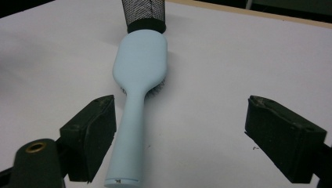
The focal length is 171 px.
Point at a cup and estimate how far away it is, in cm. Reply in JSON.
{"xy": [143, 12], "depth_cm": 30.0}
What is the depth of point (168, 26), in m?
0.37
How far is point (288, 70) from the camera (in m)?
0.25
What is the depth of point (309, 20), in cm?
39.5
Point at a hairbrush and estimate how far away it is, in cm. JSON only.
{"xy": [137, 78], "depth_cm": 20.0}
